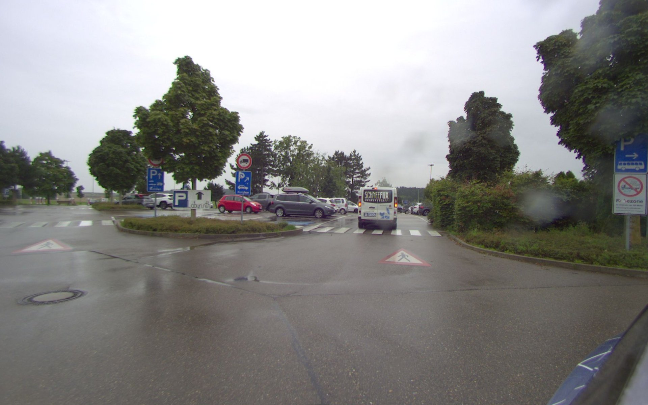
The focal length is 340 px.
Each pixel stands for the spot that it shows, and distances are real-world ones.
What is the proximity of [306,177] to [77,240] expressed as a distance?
167 ft

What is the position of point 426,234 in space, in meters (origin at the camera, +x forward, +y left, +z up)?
(13.36, -4.28, -1.37)

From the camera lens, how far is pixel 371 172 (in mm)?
68481

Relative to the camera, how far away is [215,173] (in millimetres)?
13439

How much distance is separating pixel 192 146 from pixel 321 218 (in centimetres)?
1223

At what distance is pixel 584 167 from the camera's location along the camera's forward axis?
910 cm

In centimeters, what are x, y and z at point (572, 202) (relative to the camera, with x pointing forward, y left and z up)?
(1319, -995, -14)

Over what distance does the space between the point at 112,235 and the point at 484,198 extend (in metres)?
12.9

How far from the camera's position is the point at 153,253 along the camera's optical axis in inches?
328

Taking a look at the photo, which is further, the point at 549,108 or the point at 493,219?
the point at 493,219

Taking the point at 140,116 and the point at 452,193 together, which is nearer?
the point at 140,116

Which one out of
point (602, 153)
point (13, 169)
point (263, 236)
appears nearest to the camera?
point (602, 153)

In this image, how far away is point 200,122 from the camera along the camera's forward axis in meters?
12.0

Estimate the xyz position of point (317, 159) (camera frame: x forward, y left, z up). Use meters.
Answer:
(59.68, 0.42, 6.78)

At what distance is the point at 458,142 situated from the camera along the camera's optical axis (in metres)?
17.9

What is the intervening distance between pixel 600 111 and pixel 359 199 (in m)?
9.52

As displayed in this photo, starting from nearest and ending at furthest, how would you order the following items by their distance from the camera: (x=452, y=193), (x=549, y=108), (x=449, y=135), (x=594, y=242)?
(x=594, y=242) < (x=549, y=108) < (x=452, y=193) < (x=449, y=135)

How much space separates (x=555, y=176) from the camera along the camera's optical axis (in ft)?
43.4

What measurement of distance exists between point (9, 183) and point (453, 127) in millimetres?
47245

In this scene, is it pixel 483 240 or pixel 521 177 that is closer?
pixel 483 240

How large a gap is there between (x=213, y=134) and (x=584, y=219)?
48.1 ft

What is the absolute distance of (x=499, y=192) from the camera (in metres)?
11.8

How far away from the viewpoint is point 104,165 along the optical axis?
28.5 meters
